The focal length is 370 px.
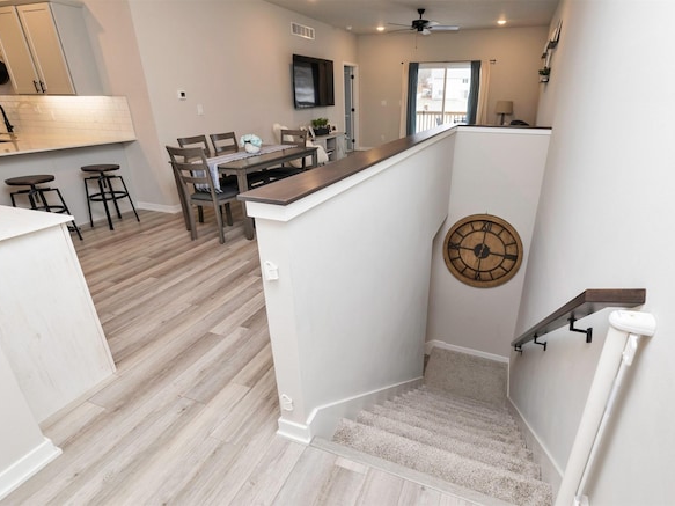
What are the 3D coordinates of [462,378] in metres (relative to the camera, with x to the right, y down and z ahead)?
(1.61, 1.60, 4.67)

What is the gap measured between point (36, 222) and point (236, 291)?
144 centimetres

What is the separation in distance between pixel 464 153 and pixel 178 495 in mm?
4065

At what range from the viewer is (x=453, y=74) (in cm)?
885

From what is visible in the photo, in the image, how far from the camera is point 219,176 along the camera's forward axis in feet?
14.0

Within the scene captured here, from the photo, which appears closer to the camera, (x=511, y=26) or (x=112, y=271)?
(x=112, y=271)

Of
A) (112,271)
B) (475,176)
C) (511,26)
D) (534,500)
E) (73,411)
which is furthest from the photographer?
(511,26)

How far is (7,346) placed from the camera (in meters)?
1.56

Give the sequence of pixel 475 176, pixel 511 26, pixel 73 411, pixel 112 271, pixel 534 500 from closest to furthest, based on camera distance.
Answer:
pixel 534 500 → pixel 73 411 → pixel 112 271 → pixel 475 176 → pixel 511 26

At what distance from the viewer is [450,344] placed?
5276 millimetres

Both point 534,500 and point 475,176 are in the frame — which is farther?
point 475,176

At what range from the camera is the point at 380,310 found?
2.40m

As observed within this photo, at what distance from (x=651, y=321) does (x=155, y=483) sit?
172 cm

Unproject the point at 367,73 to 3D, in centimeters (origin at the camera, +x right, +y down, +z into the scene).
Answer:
(78, -460, 938)

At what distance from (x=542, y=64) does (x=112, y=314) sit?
8.74 meters

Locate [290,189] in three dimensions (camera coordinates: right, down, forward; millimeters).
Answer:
(-168, -227, 1309)

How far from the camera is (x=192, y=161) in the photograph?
4.41 metres

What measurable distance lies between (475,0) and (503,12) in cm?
110

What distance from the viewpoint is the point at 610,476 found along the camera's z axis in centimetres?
107

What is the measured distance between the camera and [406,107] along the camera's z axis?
358 inches

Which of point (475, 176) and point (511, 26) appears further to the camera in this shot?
point (511, 26)

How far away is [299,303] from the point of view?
140cm

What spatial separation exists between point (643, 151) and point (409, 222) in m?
1.71
